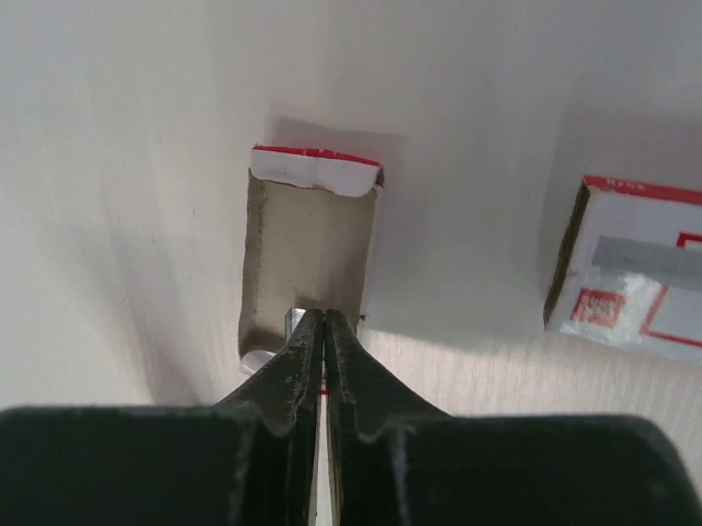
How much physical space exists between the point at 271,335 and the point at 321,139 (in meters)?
0.07

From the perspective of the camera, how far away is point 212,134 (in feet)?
0.48

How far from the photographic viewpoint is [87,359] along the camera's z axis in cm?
20.0

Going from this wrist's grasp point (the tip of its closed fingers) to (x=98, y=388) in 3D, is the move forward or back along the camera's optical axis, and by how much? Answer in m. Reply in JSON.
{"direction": "forward", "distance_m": 0.055}

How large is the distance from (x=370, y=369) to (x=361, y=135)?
68mm

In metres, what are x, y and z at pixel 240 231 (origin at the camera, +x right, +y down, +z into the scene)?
(-0.036, -0.010, 0.154)

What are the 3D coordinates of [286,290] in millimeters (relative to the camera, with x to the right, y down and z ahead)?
(-20, 9, 147)

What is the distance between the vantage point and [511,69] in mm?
115

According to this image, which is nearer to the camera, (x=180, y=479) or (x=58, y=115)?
(x=180, y=479)

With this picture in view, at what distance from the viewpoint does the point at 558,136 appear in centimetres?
11.7

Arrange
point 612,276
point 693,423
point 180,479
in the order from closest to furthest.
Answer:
point 180,479 → point 612,276 → point 693,423

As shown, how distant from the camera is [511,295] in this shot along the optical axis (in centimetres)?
13.3

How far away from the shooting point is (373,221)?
0.13m

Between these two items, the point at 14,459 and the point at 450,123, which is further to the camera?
the point at 450,123

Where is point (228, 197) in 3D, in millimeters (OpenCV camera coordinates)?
(-40, -21, 151)

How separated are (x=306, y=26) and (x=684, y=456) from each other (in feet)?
0.52

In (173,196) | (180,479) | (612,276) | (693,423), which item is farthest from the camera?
(173,196)

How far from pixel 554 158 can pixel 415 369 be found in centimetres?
7.4

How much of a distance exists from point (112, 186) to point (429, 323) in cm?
12.0

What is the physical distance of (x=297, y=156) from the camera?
0.13 meters

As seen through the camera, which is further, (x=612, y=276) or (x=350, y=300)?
(x=350, y=300)

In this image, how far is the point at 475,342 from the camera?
141mm

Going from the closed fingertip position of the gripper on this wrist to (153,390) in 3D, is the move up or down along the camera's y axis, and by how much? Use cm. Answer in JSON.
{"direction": "down", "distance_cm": 3.6}

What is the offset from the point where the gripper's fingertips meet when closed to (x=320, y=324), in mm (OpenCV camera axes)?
(1, -1, -22)

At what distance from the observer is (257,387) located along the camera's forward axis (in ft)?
0.28

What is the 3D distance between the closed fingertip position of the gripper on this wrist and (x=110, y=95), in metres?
0.10

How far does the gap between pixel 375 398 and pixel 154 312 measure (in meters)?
0.13
